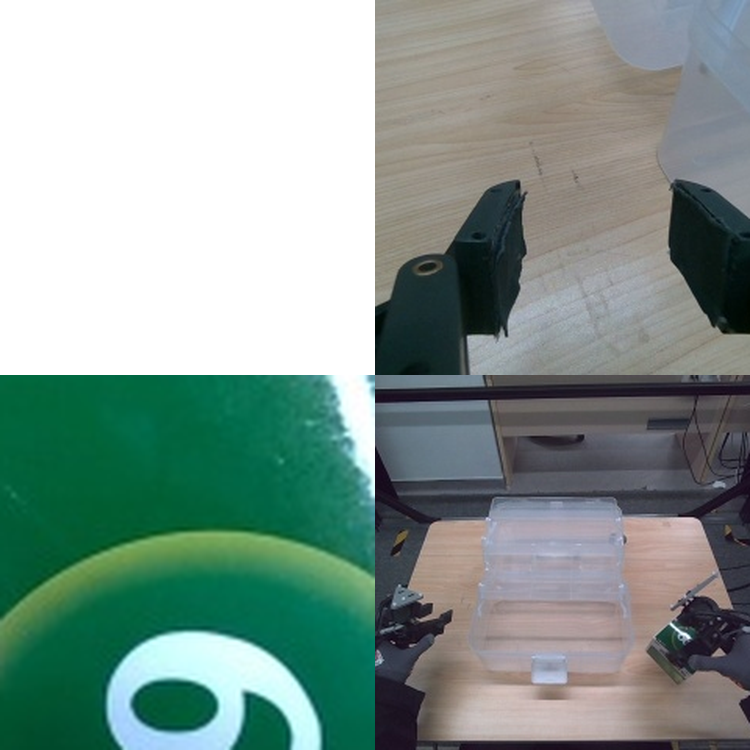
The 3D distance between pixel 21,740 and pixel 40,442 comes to 3 cm.
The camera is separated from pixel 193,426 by 8 cm.
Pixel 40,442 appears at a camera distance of 8 cm.
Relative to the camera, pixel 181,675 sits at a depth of 8 cm.
